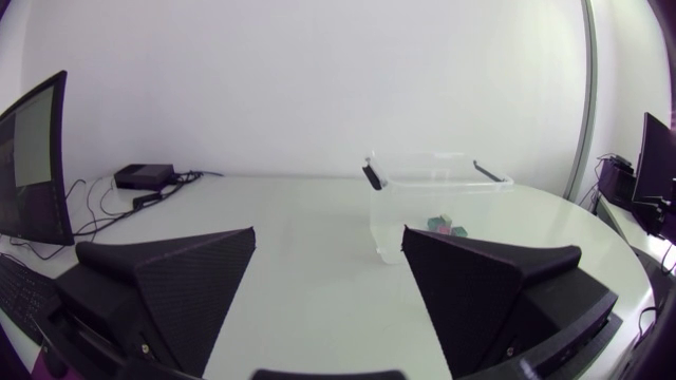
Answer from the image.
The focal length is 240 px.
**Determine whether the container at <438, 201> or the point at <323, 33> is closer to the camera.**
container at <438, 201>

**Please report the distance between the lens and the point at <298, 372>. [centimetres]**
22.5

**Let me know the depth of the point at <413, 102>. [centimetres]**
74.0

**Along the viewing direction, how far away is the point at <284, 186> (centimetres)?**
74.5

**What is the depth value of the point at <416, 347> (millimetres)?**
254

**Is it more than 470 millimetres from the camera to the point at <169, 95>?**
yes

